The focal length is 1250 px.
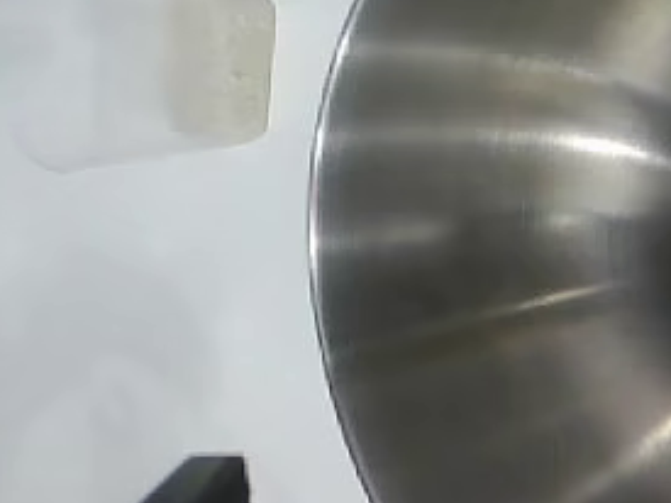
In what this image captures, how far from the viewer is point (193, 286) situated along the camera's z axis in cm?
43.3

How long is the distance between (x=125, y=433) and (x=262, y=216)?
10.2 cm

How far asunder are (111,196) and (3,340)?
0.085m

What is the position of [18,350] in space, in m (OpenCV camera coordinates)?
(-0.120, 0.038, 0.501)

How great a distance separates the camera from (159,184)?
445 millimetres

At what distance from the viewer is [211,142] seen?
400 millimetres

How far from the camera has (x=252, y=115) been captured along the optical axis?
0.404m

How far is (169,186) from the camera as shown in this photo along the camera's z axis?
44.1 cm

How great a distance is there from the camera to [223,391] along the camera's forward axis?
0.424m

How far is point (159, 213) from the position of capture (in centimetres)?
44.5

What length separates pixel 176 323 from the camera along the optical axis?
1.442 feet

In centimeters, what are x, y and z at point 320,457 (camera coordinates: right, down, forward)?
(-0.4, 6.4, 39.4)

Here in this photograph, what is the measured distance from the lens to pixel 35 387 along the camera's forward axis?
494 mm

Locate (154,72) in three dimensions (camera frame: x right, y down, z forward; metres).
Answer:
(-0.054, -0.054, 0.386)
